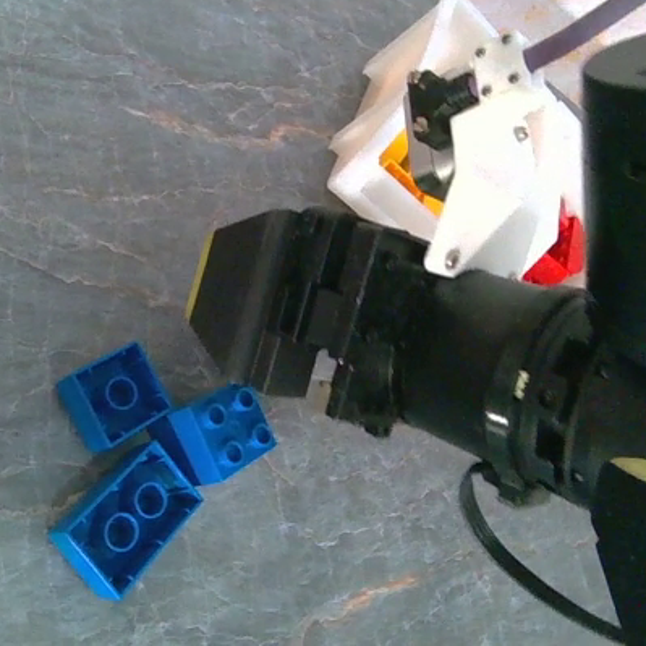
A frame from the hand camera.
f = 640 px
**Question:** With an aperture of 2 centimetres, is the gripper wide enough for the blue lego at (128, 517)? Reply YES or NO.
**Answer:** NO

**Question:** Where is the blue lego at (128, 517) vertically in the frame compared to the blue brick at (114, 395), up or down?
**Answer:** down

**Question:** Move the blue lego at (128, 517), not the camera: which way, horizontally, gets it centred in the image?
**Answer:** right

